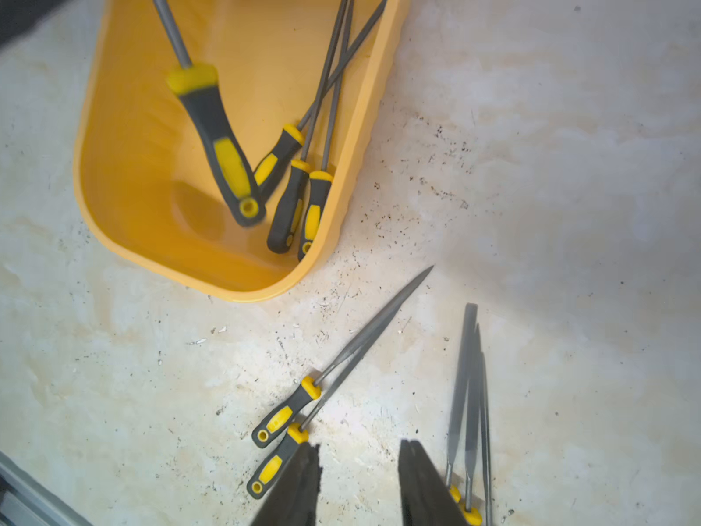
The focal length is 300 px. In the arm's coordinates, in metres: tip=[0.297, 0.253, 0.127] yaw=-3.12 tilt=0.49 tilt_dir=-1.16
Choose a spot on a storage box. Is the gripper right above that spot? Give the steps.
Storage box: pixel (96, 182)
Where the gripper would land: (395, 349)
Offset right in the picture ≈ -0.186 m
Offset up in the picture ≈ 0.103 m
Picture right, in the arm's axes = (cos(yaw), sin(yaw)) = (cos(-3.12), sin(-3.12)) = (-1.000, -0.022)
Picture up, in the arm's axes = (-sin(yaw), cos(yaw)) = (0.022, -1.000)
Move = offset right × picture right + offset up × picture up = -0.186 × (-1.000, -0.022) + 0.103 × (0.022, -1.000) = (0.188, -0.099) m
Goal = tip + move = (0.297, 0.253) + (0.188, -0.099) = (0.485, 0.154) m
Distance to move = √(0.188² + (-0.099)²) = 0.212 m
Lined up (within 0.02 m)? 0.212 ≥ 0.02, so no
